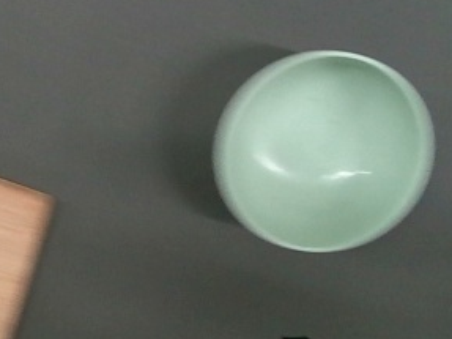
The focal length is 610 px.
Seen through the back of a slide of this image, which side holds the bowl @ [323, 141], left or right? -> left
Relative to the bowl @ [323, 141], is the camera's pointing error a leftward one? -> yes
